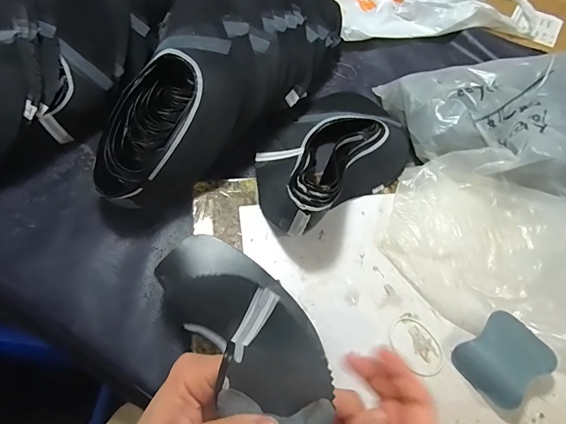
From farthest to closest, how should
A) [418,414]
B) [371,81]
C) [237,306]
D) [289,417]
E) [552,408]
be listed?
1. [371,81]
2. [552,408]
3. [237,306]
4. [418,414]
5. [289,417]

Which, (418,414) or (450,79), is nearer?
(418,414)

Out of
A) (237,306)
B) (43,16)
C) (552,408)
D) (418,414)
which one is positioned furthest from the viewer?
(43,16)

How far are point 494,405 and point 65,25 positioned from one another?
1.962 ft

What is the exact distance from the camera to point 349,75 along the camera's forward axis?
58.6 cm

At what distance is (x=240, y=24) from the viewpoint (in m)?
0.407

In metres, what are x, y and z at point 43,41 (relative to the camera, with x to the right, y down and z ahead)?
(-0.283, -0.201, 0.413)

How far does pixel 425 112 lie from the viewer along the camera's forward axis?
1.586 feet

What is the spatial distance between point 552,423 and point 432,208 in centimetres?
21.3

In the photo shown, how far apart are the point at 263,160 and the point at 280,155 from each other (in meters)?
0.024

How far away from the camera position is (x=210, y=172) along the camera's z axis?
452 mm

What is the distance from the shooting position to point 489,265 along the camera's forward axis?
1.361 feet

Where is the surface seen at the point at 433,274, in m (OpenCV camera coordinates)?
(0.155, 0.064, 0.418)

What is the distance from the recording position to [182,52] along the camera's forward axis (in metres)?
0.407

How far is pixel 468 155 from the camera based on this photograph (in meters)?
0.454

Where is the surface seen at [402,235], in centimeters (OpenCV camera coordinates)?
(12.9, 2.4, 43.0)

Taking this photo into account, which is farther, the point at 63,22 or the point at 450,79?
the point at 450,79

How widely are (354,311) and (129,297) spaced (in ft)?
0.770

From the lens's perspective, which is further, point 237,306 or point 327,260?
point 327,260

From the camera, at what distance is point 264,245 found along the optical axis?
421 mm

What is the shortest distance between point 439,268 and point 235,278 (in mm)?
224

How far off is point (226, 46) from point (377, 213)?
0.253 m

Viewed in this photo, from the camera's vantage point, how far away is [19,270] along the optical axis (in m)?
0.406
